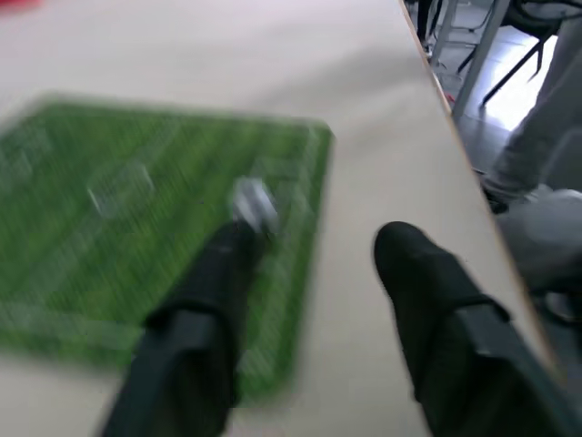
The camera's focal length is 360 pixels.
the point at (537, 367) distance to camera	6.5 centimeters.
depth to the point at (124, 111)	27.6 centimeters.
the point at (357, 388) camera distance	12.4 centimeters.
